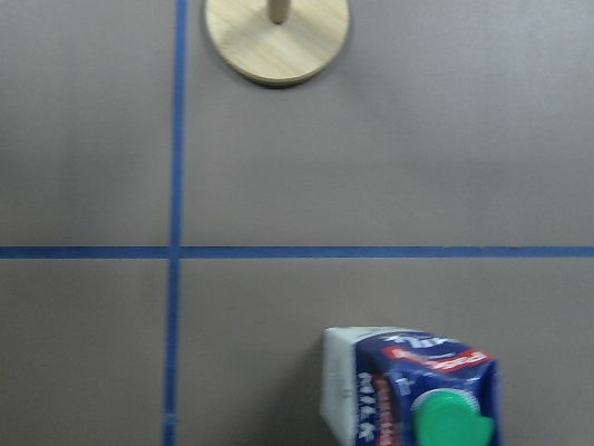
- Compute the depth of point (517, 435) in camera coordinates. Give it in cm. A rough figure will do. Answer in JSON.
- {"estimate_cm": 44}
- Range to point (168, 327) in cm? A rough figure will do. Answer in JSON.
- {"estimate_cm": 43}
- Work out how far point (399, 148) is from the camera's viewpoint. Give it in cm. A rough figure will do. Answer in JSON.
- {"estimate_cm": 46}
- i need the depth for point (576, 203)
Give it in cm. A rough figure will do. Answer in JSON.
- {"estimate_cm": 47}
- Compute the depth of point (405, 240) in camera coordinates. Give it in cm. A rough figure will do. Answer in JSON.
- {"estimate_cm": 45}
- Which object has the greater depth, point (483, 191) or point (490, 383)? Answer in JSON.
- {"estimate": "point (483, 191)"}
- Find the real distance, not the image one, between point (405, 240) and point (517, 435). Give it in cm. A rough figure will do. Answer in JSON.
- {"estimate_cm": 19}
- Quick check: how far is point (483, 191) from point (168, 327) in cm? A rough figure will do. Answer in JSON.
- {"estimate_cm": 30}
